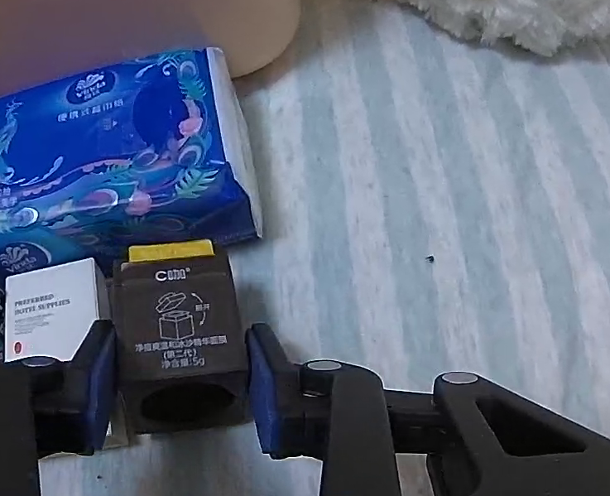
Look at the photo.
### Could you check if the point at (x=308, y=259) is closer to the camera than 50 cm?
Yes

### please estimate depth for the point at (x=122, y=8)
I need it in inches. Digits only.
7.5

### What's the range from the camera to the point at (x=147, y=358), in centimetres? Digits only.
13.2

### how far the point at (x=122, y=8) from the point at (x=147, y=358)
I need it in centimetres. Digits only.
12.4

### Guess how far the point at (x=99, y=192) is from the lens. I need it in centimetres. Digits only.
17.7

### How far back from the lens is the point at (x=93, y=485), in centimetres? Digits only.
16.4

